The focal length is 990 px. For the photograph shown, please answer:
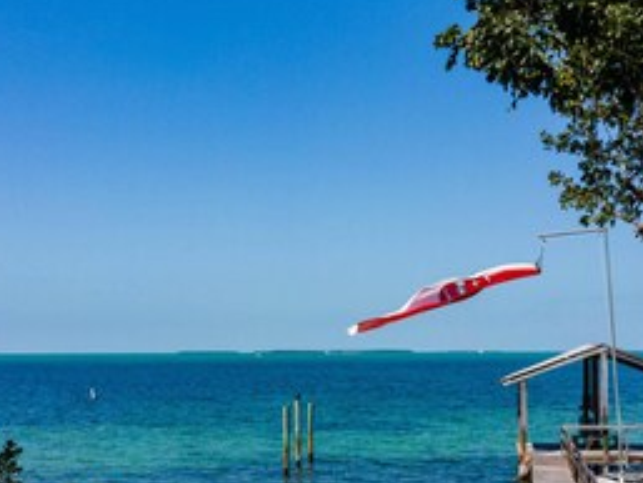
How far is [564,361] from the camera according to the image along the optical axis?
38491 millimetres

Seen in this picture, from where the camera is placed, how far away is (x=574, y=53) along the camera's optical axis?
9.15m

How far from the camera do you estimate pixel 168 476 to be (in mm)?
48218

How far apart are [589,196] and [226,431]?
66872mm

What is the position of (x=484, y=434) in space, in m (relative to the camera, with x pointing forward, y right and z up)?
(72.10, 12.09, -14.33)

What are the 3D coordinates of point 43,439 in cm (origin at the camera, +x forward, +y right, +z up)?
(7117, -1987, -1429)

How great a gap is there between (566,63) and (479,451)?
2073 inches

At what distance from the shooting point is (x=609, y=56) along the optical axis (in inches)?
344

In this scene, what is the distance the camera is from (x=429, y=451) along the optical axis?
197ft

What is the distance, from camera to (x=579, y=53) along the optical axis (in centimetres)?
902

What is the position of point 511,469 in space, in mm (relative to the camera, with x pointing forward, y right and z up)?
(50623, 9969, -11934)

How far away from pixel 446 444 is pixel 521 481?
20.7m

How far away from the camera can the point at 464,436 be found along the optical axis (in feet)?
230

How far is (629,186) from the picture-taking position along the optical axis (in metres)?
10.9

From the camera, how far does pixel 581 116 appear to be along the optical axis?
10.3 meters
